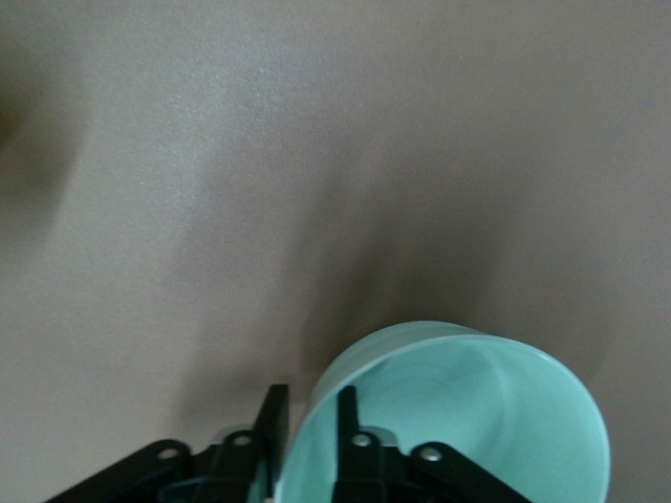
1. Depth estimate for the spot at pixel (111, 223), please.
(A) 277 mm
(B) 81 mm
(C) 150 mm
C
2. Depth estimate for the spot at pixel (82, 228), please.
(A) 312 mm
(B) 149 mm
B
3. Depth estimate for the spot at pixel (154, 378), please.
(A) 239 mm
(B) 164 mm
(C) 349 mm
B
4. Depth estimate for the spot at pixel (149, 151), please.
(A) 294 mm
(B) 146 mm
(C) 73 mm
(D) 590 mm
B
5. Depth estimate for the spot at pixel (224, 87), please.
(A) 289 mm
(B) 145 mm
B
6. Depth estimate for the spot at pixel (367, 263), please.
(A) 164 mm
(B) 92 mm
A
